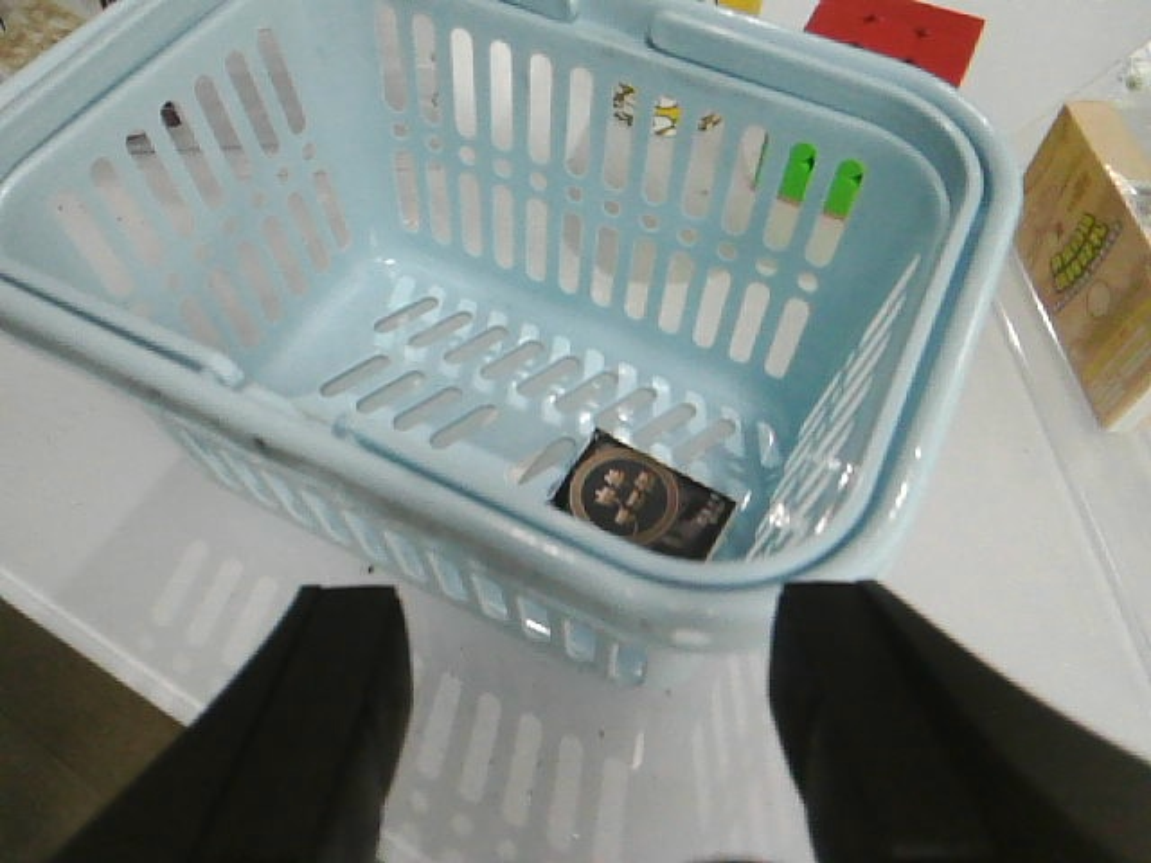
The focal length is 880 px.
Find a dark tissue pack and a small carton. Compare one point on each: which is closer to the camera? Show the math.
Dark tissue pack: at (641, 502), depth ~ 39.2 cm
Small carton: at (1090, 261), depth ~ 44.6 cm
Comparison: 39.2 < 44.6
Answer: dark tissue pack
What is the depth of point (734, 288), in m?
0.398
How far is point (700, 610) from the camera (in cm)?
20.1
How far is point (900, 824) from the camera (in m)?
0.075
